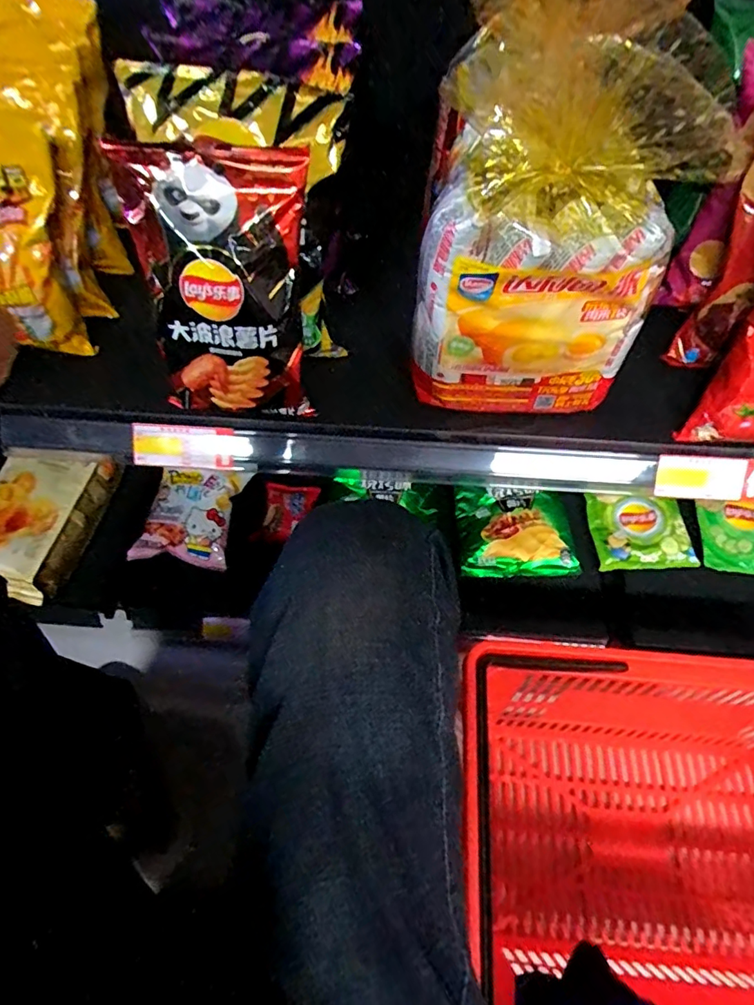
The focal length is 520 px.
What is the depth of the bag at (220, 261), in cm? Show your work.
Opposite edges: (208, 142), (208, 410)
Actual span ≈ 21.7 cm
Apparent span = 410 − 142 = 268 px
Depth = focal length × actual span / apparent span = 520 × 21.7 / 268 = 42.1 cm
